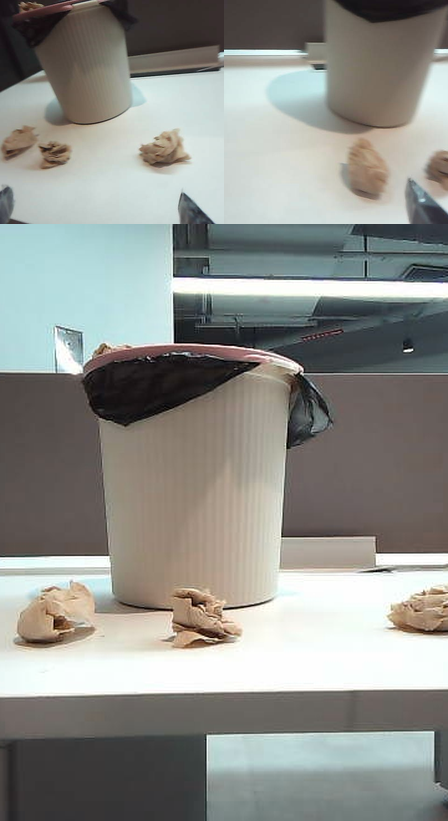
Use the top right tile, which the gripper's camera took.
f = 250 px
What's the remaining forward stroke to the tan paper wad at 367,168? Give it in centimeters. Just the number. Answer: 16.6
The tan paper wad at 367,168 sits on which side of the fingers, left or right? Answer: right
